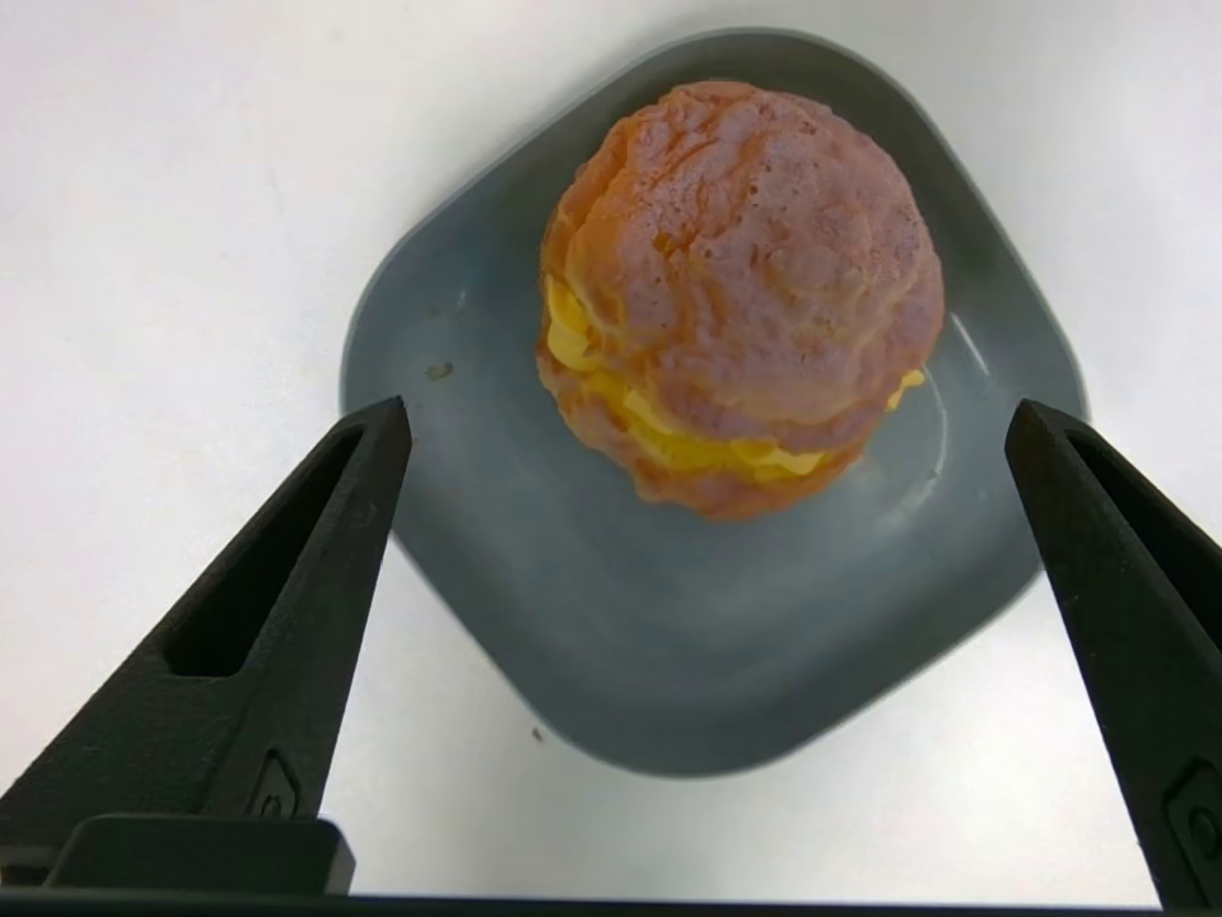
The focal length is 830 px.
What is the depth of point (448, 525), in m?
0.194
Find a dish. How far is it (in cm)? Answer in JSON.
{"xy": [705, 676], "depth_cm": 20.2}
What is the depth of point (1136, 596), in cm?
8.7
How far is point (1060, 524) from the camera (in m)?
0.104
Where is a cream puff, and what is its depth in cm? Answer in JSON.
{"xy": [741, 296], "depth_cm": 13.4}
